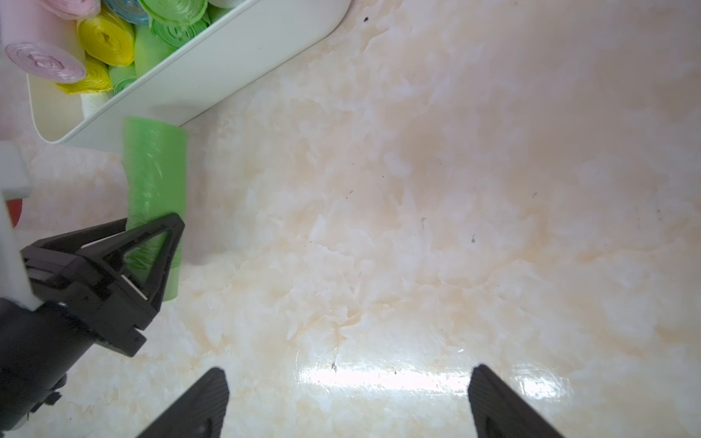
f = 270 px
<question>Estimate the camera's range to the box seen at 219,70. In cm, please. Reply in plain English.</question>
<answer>The box seen at 219,70 lies at roughly 23.5 centimeters from the camera.</answer>
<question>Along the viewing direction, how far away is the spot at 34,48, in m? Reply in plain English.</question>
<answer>The camera sees the spot at 34,48 at a depth of 0.224 meters.</answer>
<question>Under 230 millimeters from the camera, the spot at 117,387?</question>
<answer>no</answer>
